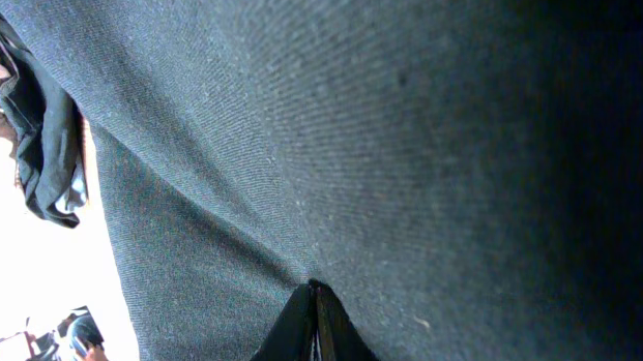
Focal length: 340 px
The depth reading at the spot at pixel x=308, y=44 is 7 cm.
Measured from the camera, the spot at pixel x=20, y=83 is 34 cm away.
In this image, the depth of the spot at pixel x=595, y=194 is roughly 6 cm.
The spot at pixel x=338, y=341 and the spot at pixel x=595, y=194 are 5 cm apart.
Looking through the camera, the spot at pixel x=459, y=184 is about 6 cm away.
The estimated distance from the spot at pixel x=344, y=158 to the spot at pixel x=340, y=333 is 4 cm.
